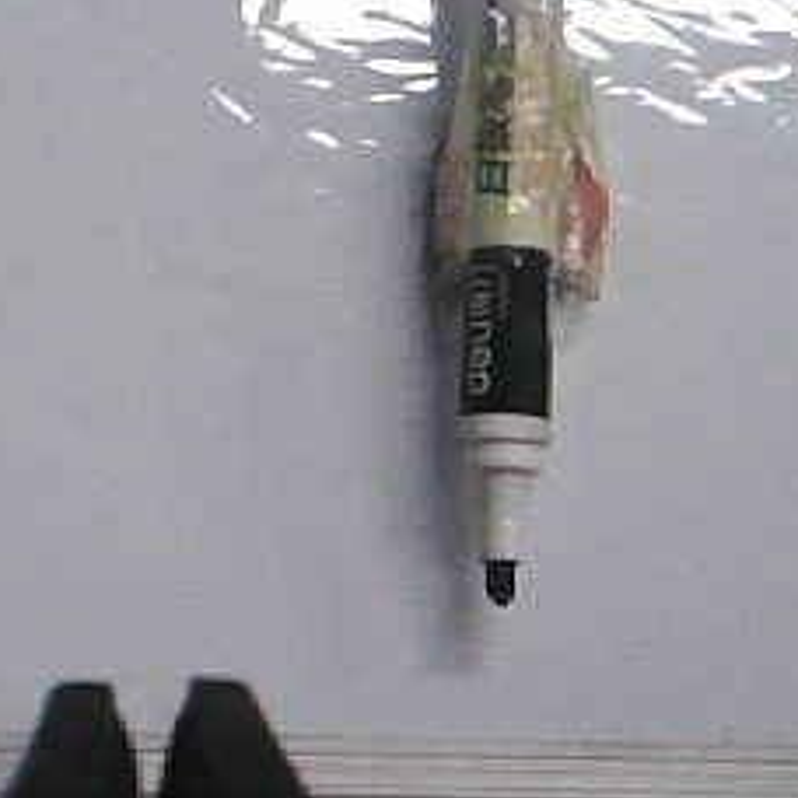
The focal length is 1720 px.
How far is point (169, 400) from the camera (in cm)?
30.1
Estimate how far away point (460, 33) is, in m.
0.323
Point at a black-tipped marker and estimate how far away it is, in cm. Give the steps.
Location: (512, 211)
Edge pixels: (459, 205), (557, 206)
Span in pixels = sqrt((557 - 459)**2 + (206 - 205)**2) = 98 px
Actual span ~ 1.6 cm
Distance = focal length * actual span / span in pixels = 1720 * 1.6 / 98 = 28.1 cm
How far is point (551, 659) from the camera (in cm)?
28.9
